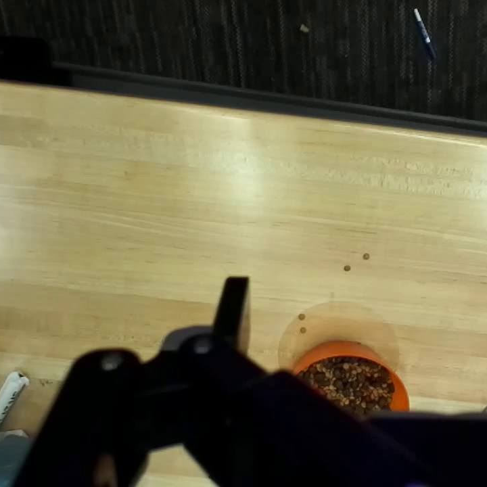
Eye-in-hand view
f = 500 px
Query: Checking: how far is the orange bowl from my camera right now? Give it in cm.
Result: around 48.3 cm
